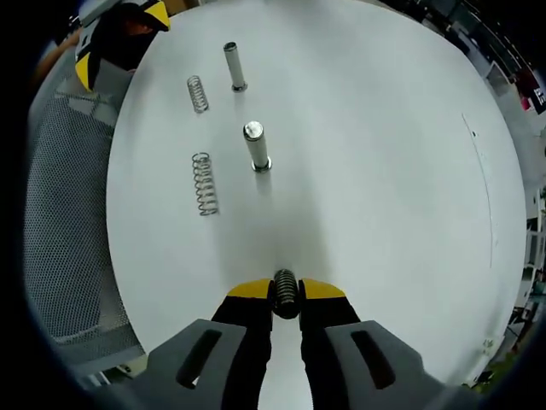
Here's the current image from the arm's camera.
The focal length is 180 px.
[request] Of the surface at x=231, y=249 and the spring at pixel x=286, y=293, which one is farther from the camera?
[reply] the surface at x=231, y=249
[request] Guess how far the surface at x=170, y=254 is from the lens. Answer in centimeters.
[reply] ~13.6 cm
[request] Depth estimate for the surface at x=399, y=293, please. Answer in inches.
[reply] ~5.2 in
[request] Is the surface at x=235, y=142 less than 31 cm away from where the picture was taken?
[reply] yes
